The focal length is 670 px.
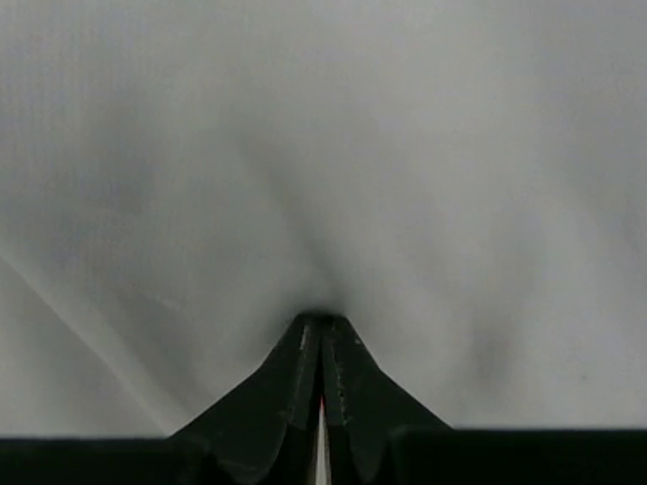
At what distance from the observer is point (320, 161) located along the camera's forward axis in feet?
0.430

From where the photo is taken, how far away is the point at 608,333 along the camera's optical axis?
0.179 meters

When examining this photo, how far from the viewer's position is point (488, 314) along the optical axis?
16.5cm

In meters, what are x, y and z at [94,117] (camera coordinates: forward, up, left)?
(0.116, 0.022, 0.040)

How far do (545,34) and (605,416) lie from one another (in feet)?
0.406

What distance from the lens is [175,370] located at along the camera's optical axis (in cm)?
15.2

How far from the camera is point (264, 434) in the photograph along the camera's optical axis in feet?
0.265

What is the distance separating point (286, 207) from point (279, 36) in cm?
3.5

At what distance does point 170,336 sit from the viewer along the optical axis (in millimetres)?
147

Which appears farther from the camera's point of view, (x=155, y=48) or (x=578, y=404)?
(x=578, y=404)

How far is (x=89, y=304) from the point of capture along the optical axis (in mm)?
137

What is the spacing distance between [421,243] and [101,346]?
73 millimetres

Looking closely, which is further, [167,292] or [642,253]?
[642,253]

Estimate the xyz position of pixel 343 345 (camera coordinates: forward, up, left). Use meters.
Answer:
(0.121, -0.018, -0.004)

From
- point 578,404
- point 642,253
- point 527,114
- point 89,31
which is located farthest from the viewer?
point 578,404

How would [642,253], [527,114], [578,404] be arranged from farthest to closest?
[578,404] > [642,253] > [527,114]

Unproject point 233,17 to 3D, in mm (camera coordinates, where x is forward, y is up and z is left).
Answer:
(112, 38, 15)

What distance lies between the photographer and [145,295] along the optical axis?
0.139m

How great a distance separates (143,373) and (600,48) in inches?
4.66

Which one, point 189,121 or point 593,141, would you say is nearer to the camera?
point 189,121

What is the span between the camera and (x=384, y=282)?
0.498 ft

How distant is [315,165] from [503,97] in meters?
0.040
